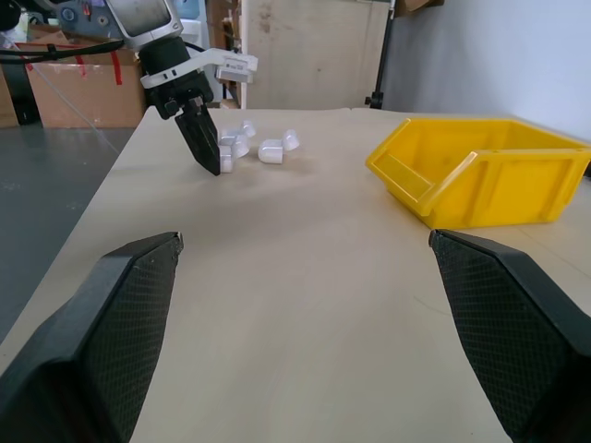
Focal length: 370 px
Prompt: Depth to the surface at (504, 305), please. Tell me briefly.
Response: Around 2.8 in.

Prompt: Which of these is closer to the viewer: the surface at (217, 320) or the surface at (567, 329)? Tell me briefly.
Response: Going with the surface at (567, 329).

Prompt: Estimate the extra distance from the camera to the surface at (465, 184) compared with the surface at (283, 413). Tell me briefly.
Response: Around 5.2 in deeper.

